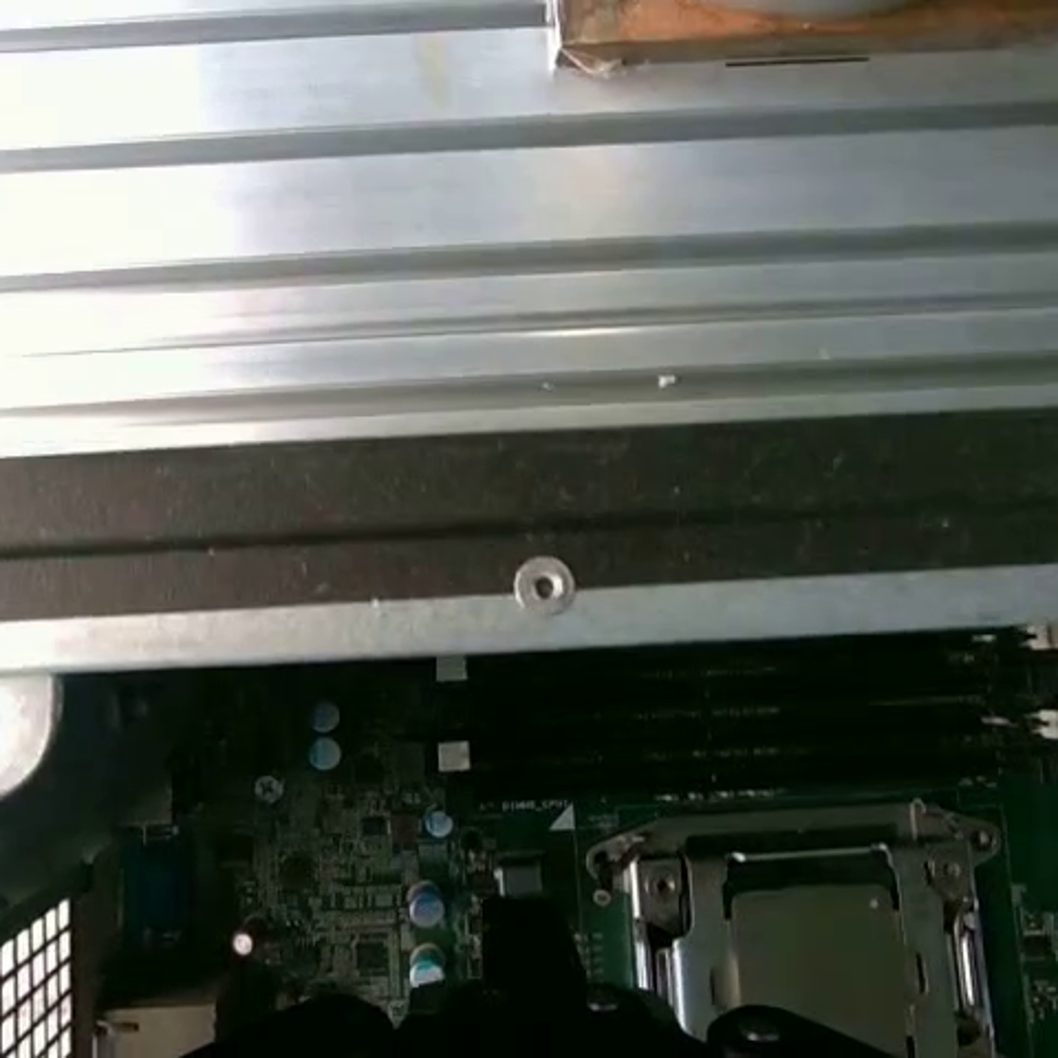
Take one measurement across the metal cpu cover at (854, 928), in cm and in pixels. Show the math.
True size ~ 8.3 cm
Edge pixels: (634, 924), (980, 931)
Size in the image = sqrt((980 - 634)**2 + (931 - 924)**2) = 346 px
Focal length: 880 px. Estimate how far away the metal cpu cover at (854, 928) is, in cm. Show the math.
Distance = focal length * true size / size in the image = 880 * 8.3 / 346 = 21.1 cm
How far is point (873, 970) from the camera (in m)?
0.205
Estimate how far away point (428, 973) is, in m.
0.211
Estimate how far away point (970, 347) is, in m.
0.258
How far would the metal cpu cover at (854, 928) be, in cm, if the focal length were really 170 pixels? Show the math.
Distance = focal length * true size / size in the image = 170 * 8.3 / 346 = 4.1 cm
